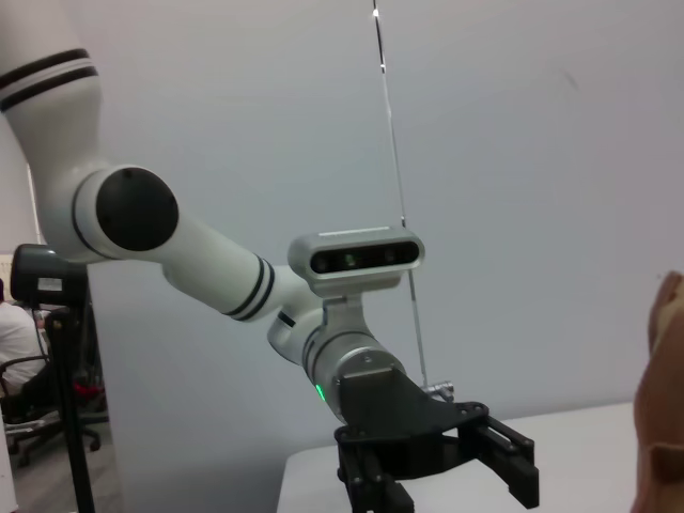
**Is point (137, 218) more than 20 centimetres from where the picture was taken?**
yes

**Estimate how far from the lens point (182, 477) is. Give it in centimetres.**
86.1 centimetres

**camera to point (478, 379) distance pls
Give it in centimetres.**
85.8 centimetres

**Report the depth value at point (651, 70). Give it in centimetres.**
81.8 centimetres

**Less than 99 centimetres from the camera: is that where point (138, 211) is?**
yes

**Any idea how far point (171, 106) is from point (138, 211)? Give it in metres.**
0.412 metres

